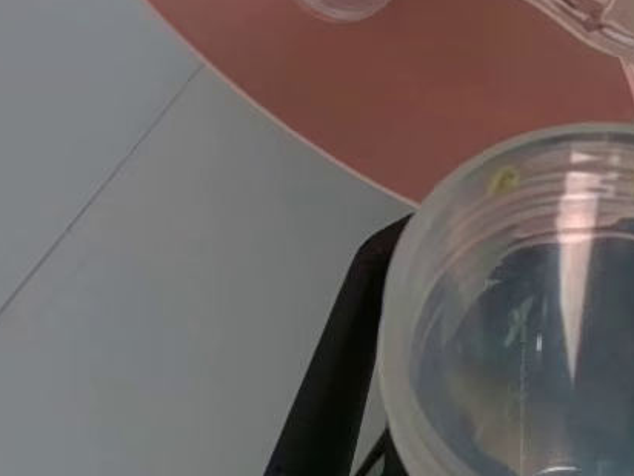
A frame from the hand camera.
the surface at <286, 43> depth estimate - 27 centimeters
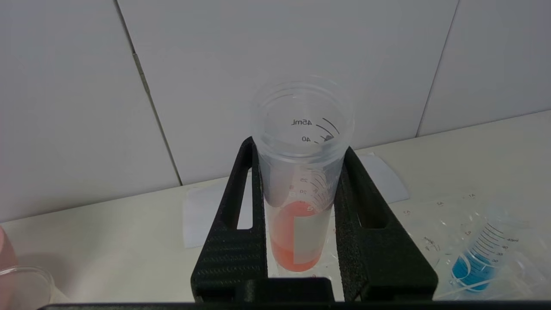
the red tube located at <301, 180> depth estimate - 10 centimeters
